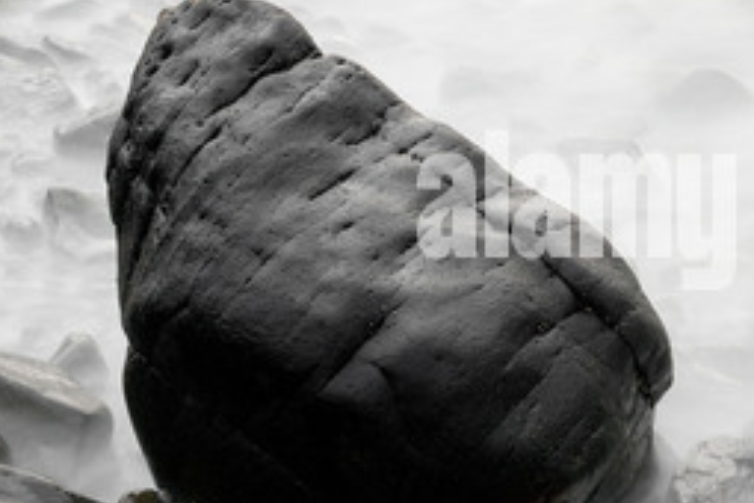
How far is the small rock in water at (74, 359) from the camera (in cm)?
564.5
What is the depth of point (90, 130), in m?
7.340
